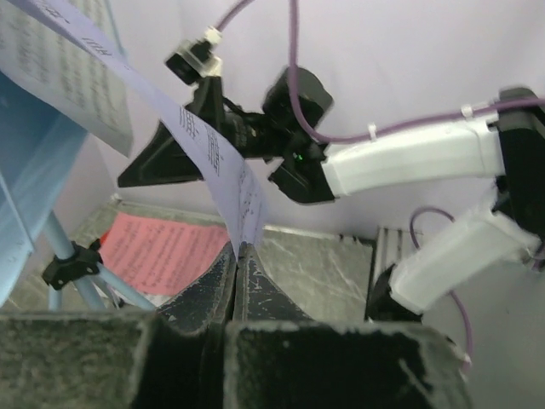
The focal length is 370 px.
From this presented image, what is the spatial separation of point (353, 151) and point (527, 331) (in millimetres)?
478

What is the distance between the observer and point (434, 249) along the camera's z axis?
458 mm

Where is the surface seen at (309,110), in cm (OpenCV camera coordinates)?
(4.1, -10.4, 41.0)

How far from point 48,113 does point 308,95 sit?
25.4 centimetres

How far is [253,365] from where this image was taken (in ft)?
0.102

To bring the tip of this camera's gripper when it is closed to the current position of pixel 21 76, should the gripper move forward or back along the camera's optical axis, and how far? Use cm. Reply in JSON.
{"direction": "forward", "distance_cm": 10.6}

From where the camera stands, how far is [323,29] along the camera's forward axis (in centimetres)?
62.9

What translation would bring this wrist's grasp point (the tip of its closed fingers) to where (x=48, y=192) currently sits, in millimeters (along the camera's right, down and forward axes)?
(-155, -27, 116)

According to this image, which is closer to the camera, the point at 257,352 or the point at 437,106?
the point at 257,352

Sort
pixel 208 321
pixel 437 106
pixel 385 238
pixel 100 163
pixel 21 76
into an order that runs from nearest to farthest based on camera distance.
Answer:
1. pixel 208 321
2. pixel 21 76
3. pixel 437 106
4. pixel 385 238
5. pixel 100 163

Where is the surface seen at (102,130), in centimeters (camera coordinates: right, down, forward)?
(-16.2, -7.0, 34.2)

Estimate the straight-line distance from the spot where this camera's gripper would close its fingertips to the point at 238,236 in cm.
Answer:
1.3

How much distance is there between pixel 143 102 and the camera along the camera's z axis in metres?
0.810

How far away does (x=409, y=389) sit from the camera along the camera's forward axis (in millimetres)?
30

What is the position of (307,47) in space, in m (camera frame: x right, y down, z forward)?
(0.062, -0.278, 0.653)

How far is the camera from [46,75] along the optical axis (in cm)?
27.8

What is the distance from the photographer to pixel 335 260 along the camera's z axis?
2.553 feet

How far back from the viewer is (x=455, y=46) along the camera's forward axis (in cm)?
59.6

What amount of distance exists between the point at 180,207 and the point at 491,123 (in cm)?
77.3

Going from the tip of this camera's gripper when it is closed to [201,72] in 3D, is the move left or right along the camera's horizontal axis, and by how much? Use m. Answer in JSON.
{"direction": "left", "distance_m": 0.068}

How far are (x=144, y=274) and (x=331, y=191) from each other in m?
0.492

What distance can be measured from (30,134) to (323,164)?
29.2cm

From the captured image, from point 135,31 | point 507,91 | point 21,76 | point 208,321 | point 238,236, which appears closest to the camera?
point 208,321

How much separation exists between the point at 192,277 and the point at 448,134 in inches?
22.08

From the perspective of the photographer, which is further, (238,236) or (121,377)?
(238,236)

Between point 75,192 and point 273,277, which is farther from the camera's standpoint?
point 75,192

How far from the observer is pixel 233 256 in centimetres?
12.1
